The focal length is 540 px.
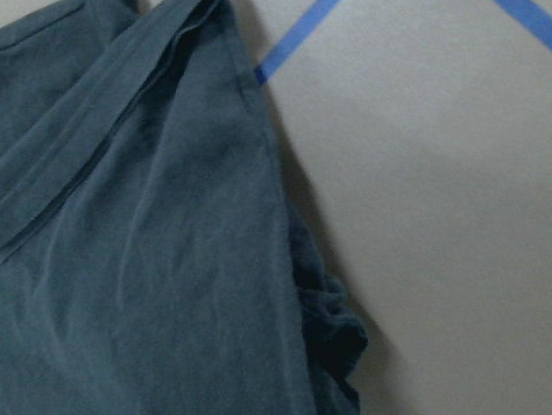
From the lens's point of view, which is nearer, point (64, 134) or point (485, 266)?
point (485, 266)

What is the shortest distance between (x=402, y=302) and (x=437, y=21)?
0.130 m

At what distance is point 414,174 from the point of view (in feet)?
0.819

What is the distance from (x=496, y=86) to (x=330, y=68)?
78 mm

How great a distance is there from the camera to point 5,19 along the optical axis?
362 millimetres

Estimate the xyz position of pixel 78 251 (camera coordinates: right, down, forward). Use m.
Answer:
(-0.107, 0.024, 0.292)

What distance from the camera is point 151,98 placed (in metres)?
0.295

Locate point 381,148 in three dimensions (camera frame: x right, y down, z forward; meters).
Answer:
(0.050, -0.028, 0.256)

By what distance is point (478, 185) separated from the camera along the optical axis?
0.781ft

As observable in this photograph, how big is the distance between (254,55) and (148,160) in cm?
7.8

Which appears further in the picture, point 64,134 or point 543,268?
point 64,134

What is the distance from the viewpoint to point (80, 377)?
11.09 inches

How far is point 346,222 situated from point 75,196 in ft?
0.499

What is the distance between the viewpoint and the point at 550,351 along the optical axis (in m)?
0.223

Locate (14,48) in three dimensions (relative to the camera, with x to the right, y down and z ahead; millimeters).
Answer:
(-163, -99, 343)

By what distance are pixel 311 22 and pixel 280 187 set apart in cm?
8.6

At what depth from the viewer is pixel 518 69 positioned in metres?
0.235

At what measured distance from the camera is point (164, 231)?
268 mm

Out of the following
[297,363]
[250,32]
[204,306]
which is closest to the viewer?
[297,363]

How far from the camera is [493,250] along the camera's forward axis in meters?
0.234

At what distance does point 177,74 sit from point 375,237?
137mm

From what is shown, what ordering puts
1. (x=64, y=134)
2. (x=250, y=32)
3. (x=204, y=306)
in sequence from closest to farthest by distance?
1. (x=204, y=306)
2. (x=250, y=32)
3. (x=64, y=134)
